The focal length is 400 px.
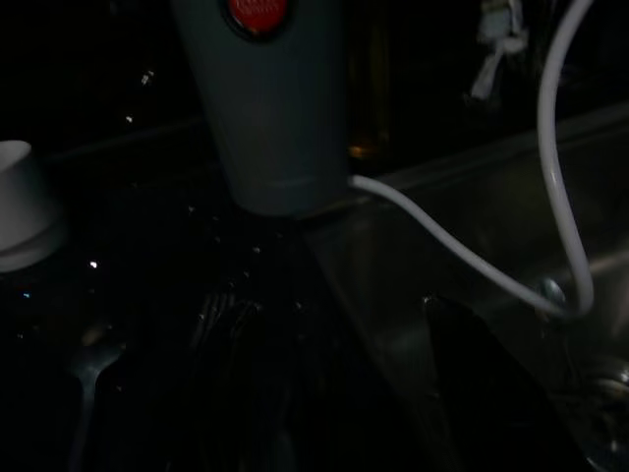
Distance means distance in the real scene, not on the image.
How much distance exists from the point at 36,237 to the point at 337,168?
25.1cm

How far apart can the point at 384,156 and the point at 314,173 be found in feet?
0.353

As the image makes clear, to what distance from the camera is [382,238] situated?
37.9 centimetres

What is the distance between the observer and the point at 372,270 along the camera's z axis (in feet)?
1.239

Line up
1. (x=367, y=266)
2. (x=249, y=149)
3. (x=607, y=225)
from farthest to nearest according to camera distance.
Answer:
(x=607, y=225) → (x=367, y=266) → (x=249, y=149)

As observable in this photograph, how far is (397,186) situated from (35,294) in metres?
0.318

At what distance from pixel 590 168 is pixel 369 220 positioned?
0.897 ft

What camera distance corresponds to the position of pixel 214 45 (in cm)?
25.0

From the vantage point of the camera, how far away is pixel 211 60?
10.20 inches

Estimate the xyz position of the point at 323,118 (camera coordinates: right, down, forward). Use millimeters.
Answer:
(4, -92, 302)

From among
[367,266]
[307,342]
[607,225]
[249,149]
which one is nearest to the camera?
[307,342]

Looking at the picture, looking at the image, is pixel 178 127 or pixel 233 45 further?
pixel 178 127

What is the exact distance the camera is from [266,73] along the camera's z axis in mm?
259

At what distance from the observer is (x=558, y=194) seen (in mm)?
261

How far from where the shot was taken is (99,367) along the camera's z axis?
0.745ft

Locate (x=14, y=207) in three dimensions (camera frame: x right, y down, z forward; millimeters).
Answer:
(-227, -23, 290)

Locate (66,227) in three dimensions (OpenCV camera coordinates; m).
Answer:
(-0.221, -0.010, 0.342)

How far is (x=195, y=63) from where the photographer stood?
27.5cm

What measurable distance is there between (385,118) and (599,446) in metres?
0.371

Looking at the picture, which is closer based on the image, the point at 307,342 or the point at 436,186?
the point at 307,342

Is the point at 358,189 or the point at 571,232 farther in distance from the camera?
the point at 358,189

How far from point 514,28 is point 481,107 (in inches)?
3.26

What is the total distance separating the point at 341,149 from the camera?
0.334 metres
